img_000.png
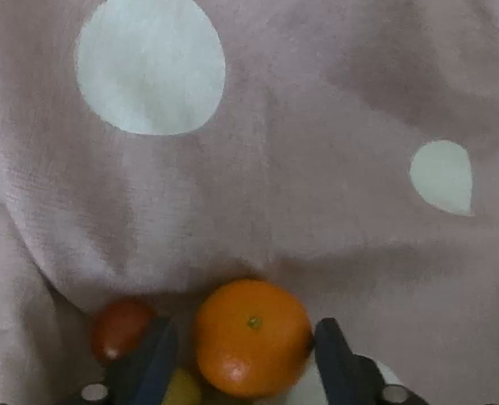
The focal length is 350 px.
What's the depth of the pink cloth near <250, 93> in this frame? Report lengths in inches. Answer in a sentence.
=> Its depth is about 6.2 inches.
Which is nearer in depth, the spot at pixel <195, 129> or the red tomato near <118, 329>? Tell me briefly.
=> The red tomato near <118, 329>, by the look of it.
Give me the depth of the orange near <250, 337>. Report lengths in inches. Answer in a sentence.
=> It's about 4.1 inches away.
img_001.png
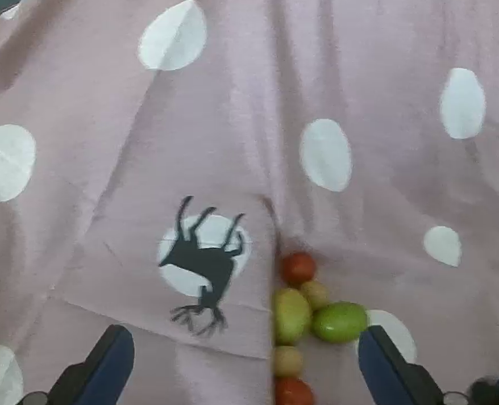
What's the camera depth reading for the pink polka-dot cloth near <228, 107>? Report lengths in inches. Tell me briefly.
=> Close to 11.3 inches.
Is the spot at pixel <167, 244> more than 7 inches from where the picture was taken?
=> Yes
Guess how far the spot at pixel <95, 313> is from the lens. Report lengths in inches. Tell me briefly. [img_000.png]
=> About 4.6 inches from the camera.
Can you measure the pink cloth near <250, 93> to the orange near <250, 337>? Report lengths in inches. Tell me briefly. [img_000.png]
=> Straight line: 4.2 inches.
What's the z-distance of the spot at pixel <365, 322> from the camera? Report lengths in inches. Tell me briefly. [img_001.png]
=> About 9.7 inches from the camera.
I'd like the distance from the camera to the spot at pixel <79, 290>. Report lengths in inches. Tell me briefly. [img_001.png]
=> Approximately 8.6 inches.
